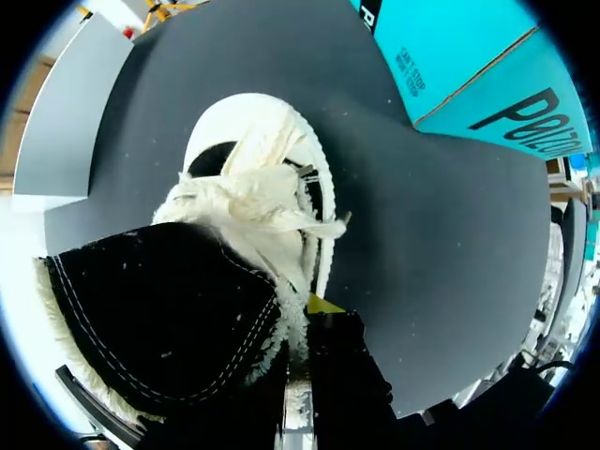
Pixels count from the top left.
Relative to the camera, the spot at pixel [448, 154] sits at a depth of 139 millimeters.
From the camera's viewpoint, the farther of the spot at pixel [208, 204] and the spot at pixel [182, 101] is the spot at pixel [182, 101].
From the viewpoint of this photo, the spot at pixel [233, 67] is 142 millimeters away.
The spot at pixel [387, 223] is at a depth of 144 millimeters.
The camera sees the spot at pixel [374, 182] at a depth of 143 millimeters.
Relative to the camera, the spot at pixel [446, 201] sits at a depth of 141 millimeters.
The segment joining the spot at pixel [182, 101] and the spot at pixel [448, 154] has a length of 262 millimeters.
